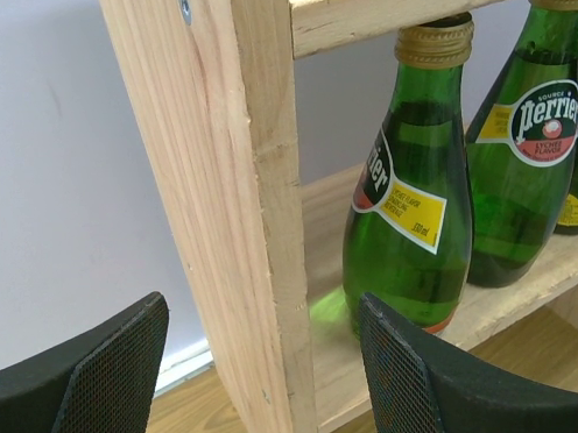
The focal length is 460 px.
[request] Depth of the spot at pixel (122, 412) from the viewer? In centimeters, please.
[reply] Somewhere near 10.5 cm.
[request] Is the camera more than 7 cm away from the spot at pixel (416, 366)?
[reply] yep
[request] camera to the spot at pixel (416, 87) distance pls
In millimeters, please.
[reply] Approximately 186 mm.
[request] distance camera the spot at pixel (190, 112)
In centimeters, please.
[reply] About 17.0 cm.
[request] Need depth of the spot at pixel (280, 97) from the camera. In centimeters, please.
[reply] Estimated at 12.1 cm.
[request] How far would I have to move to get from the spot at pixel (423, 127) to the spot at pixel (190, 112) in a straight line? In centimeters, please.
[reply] They're about 9.5 cm apart.
